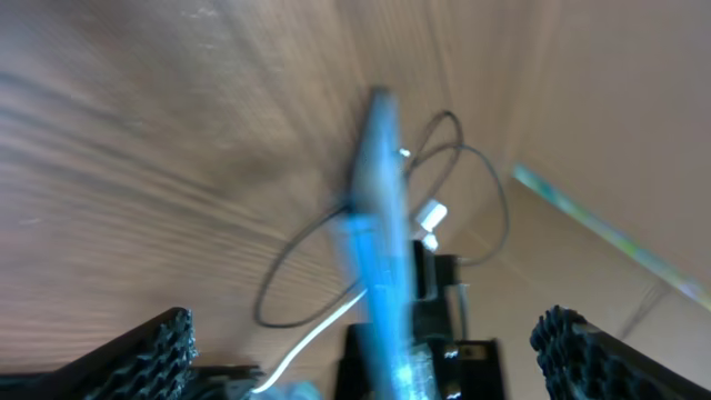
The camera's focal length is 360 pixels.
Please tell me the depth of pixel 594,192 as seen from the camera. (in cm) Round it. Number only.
84
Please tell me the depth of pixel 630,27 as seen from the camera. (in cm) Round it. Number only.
51
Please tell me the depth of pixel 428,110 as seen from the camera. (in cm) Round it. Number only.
46
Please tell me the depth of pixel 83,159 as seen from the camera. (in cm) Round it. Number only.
21
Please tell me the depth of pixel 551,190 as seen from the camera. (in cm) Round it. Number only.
98
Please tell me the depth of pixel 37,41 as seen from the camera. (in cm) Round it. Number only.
16
